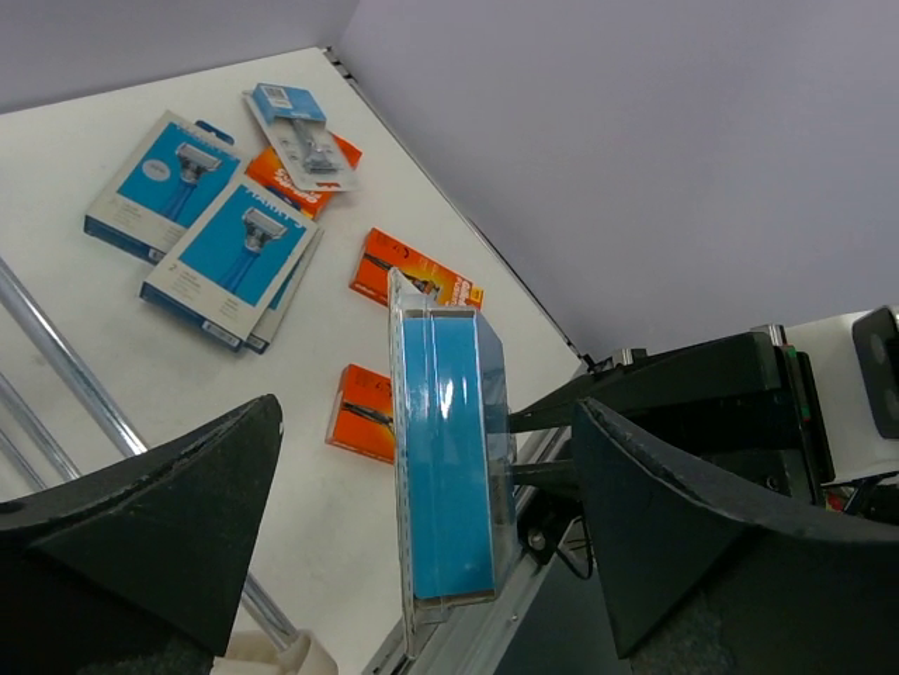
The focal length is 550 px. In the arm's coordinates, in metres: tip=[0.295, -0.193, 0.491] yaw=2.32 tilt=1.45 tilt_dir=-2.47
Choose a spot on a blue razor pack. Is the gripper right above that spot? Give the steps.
Blue razor pack: pixel (447, 364)
Going straight down, the gripper lands at: (428, 407)
Offset right in the image: about 0.002 m
Offset up in the image: about 0.011 m
Image right, in the arm's axes = (cos(yaw), sin(yaw)) = (cos(2.32), sin(2.32)) = (-0.681, 0.732)
Image up, in the arm's axes = (-sin(yaw), cos(yaw)) = (-0.732, -0.681)
Move = offset right * image right + offset up * image up = 0.002 * (-0.681, 0.732) + 0.011 * (-0.732, -0.681) = (-0.009, -0.006) m
Target = tip + move = (0.295, -0.193) + (-0.009, -0.006) = (0.286, -0.199) m
Distance to move = sqrt((-0.009)^2 + (-0.006)^2) = 0.011 m
Lined up (within 0.02 m)? 0.011 < 0.02, so yes
